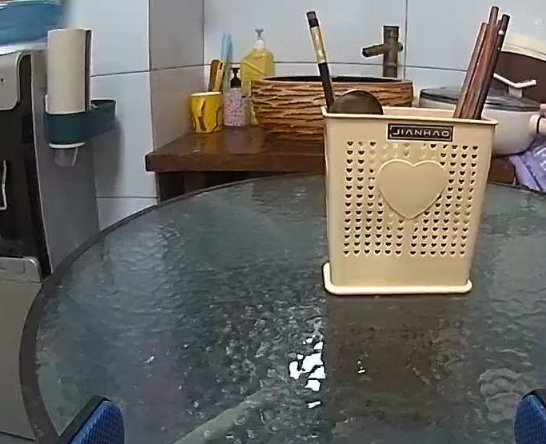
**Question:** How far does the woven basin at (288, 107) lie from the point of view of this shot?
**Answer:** 1.018 metres

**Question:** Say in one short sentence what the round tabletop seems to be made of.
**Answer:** The round tabletop seems to be made of textured glass.

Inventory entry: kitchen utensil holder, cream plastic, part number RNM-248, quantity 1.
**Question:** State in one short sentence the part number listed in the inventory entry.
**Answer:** The part number listed is RNM-248.

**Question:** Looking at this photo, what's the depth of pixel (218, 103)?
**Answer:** 1.294 metres

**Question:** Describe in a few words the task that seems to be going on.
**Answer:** Handling chopsticks and a utensil holder

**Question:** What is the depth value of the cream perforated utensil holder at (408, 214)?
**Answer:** 0.390 metres

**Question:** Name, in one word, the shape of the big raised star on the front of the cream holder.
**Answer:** Heart

